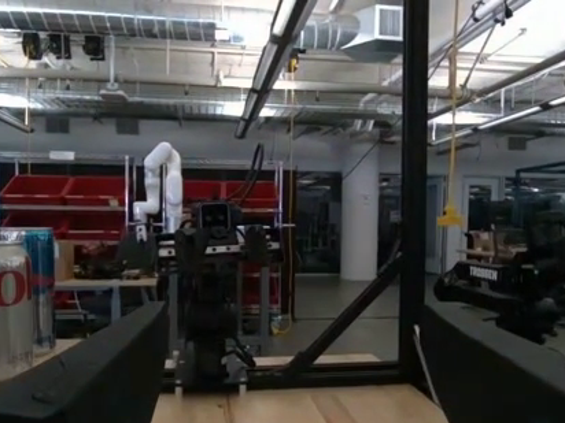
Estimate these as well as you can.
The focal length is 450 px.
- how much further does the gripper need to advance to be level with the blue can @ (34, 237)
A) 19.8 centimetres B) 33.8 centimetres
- B)
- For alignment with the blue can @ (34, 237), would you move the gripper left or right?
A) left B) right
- A)
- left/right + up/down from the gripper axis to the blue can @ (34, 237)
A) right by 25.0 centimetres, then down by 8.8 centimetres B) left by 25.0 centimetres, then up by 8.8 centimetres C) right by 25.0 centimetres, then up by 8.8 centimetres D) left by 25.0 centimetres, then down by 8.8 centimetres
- D)
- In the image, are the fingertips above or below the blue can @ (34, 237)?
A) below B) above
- A)
